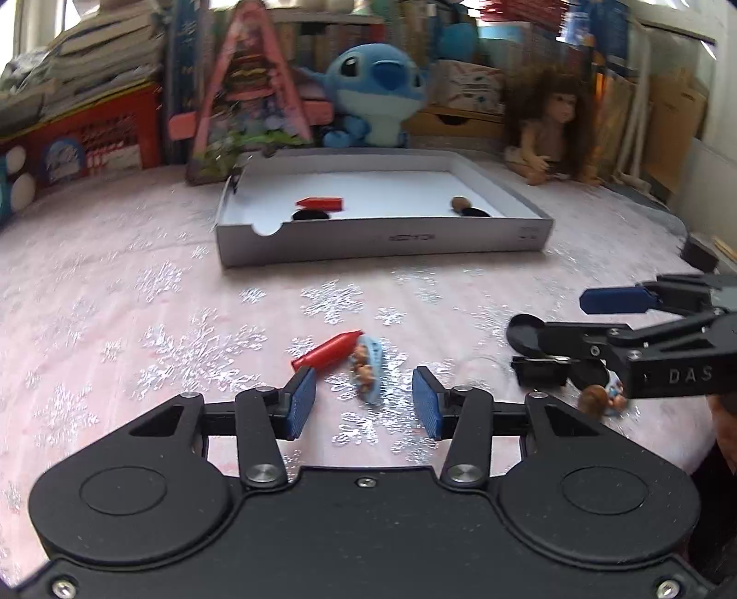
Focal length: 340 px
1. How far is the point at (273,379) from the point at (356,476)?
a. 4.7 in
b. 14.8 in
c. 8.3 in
a
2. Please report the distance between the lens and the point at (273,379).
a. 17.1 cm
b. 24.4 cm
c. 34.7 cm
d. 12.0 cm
a
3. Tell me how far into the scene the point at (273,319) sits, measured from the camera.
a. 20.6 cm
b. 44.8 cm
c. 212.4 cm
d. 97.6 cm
a
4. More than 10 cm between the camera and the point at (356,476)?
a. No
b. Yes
a
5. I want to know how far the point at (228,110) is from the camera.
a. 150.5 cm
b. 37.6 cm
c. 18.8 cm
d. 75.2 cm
b
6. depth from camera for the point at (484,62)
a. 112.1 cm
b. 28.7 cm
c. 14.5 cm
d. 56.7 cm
d
